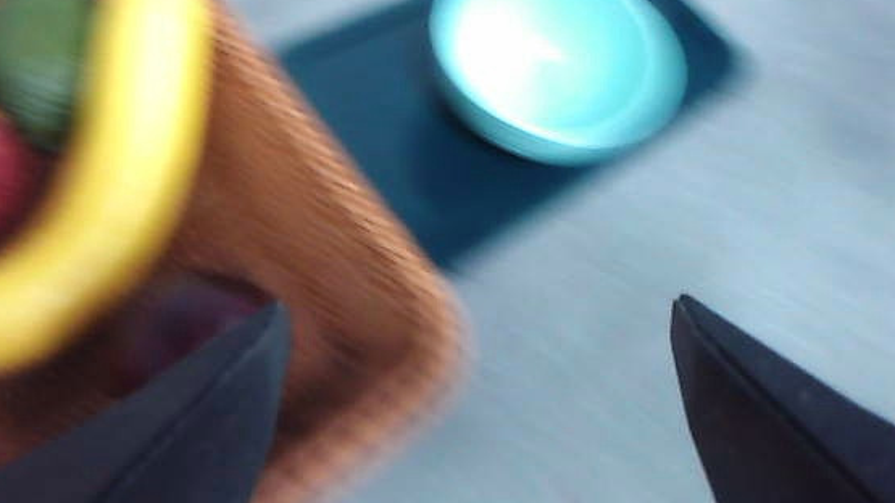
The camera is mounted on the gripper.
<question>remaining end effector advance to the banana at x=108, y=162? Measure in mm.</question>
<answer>~169 mm</answer>
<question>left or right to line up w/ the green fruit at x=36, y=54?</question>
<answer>Left</answer>
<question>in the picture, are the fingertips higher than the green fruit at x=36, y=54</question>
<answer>No</answer>
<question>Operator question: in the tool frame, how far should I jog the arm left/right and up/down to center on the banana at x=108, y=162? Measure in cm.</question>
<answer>Left by 15.1 cm, then down by 3.9 cm</answer>
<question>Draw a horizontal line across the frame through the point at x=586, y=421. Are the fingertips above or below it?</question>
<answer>Above</answer>
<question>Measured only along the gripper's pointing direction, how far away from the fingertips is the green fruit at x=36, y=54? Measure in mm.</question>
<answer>~198 mm</answer>
